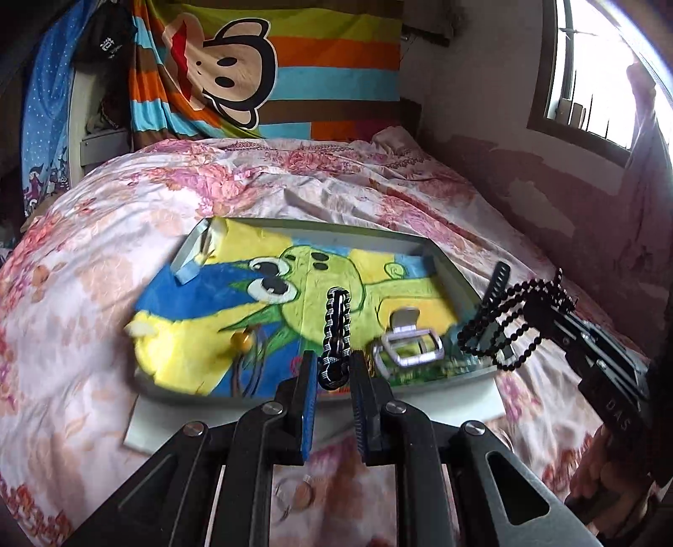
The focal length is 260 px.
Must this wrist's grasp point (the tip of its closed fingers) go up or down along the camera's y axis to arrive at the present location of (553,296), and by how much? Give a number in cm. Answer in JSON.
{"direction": "up", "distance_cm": 3.3}

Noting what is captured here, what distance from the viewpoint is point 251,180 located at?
64.2cm

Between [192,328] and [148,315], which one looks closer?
[148,315]

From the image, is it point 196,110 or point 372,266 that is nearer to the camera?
point 372,266

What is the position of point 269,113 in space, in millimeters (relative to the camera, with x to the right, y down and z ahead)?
(-335, -957, 1107)

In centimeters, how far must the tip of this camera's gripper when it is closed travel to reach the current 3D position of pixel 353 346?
11.5

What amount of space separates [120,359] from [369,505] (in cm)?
23.5

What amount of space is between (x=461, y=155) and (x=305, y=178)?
3.356 ft

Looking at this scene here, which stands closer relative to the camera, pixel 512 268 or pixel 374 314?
pixel 374 314

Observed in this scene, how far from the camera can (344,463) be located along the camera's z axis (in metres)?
0.173

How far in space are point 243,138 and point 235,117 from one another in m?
0.128

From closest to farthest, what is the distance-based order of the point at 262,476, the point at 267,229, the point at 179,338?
the point at 262,476
the point at 179,338
the point at 267,229

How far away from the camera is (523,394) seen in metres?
0.215

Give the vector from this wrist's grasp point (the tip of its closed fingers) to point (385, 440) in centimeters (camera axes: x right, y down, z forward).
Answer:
(1.6, 0.9, -6.4)

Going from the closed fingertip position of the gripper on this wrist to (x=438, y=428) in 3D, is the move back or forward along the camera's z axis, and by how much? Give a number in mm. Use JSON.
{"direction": "back", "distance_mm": 61}

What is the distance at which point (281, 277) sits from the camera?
30.2 centimetres

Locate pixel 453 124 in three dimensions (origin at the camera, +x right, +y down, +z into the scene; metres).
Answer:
(0.717, -1.006, 1.178)

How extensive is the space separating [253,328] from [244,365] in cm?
4.3

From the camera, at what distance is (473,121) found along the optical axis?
3.351 feet

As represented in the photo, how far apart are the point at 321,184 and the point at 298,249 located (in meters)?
0.369

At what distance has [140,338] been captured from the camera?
15.4 centimetres

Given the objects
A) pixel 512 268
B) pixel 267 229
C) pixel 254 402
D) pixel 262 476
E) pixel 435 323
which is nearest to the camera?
pixel 262 476

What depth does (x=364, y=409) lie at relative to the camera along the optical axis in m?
0.078

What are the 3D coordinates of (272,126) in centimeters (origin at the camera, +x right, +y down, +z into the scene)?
(-32.3, -89.8, 115.5)

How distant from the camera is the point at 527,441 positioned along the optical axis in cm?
17.2

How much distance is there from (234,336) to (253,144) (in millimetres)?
1068

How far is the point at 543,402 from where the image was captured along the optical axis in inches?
8.28
